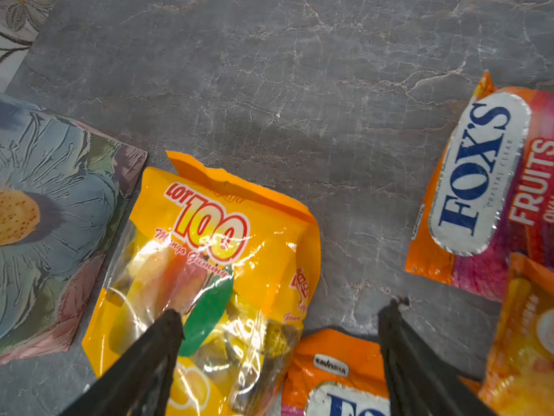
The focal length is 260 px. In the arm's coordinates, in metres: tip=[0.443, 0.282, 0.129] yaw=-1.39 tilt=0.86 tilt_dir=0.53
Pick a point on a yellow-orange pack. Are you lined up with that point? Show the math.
Yellow-orange pack: pixel (218, 253)
Going straight down, the gripper lands at: (330, 296)
Gap right in the picture ≈ -0.051 m
Gap up in the picture ≈ 0.027 m
Picture right, in the arm's axes = (cos(yaw), sin(yaw)) = (cos(-1.39), sin(-1.39)) = (0.180, -0.984)
Picture up, in the arm's axes = (-sin(yaw), cos(yaw)) = (0.984, 0.180)
Move = gap right × picture right + gap up × picture up = -0.051 × (0.180, -0.984) + 0.027 × (0.984, 0.180) = (0.017, 0.055) m
Goal = tip + move = (0.443, 0.282) + (0.017, 0.055) = (0.460, 0.337) m
Length of the move = √(0.017² + 0.055²) = 0.058 m
Lined up (within 0.02 m)? 0.058 ≥ 0.02, so no
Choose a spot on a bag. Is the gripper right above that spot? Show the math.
Bag: pixel (534, 188)
Going straight down, the gripper lands at: (330, 296)
Gap right in the picture ≈ 0.119 m
Gap up in the picture ≈ 0.056 m
Picture right, in the arm's axes = (cos(yaw), sin(yaw)) = (cos(-1.39), sin(-1.39)) = (0.180, -0.984)
Picture up, in the arm's axes = (-sin(yaw), cos(yaw)) = (0.984, 0.180)
Move = gap right × picture right + gap up × picture up = 0.119 × (0.180, -0.984) + 0.056 × (0.984, 0.180) = (0.077, -0.107) m
Goal = tip + move = (0.443, 0.282) + (0.077, -0.107) = (0.520, 0.175) m
Length of the move = √(0.077² + (-0.107)²) = 0.132 m
Lined up (within 0.02 m)? 0.132 ≥ 0.02, so no
